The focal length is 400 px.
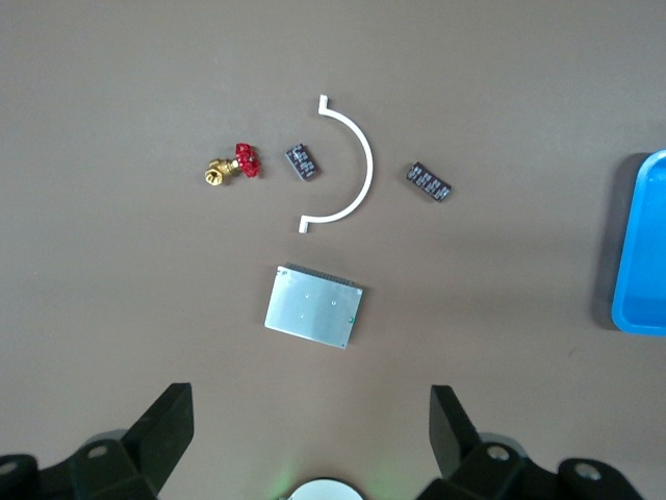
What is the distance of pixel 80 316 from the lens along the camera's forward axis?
0.675 metres

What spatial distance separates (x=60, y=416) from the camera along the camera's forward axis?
0.713 meters

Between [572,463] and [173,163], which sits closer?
[572,463]

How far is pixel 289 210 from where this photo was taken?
2.030 ft

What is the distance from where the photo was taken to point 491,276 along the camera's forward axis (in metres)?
0.616

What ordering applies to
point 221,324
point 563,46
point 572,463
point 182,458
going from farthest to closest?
1. point 182,458
2. point 221,324
3. point 563,46
4. point 572,463

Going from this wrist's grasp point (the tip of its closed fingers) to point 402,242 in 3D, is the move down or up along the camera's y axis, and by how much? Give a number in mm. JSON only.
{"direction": "up", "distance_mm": 81}

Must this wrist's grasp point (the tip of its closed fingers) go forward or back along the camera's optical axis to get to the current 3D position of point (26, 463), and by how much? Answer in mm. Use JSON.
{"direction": "back", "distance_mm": 66}

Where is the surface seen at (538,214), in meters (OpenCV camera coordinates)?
(0.300, -0.060, 0.595)

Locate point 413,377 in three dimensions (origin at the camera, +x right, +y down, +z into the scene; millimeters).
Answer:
(126, 200, 655)

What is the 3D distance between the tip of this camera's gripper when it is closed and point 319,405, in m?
0.546

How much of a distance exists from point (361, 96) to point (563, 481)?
22.10 inches

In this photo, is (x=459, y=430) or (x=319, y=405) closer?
(x=459, y=430)

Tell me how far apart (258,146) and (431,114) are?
25.7 centimetres

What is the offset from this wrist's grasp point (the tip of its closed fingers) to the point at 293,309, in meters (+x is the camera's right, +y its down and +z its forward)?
(-0.054, 0.021, 0.446)

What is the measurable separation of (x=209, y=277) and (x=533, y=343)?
524 millimetres

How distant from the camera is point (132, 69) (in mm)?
595

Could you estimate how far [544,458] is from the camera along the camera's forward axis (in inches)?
26.23

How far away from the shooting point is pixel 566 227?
23.44 inches

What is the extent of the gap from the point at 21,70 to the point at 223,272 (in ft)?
1.403

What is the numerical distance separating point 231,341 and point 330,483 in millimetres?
301

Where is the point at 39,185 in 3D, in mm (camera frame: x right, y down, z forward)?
(-474, -109, 637)

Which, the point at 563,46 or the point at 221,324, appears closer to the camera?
the point at 563,46

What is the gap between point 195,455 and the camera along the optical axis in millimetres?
710

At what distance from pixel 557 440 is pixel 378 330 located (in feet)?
1.148

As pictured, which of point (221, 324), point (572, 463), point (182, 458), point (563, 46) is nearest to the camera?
point (572, 463)

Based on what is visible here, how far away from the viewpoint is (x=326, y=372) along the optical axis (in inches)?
26.13
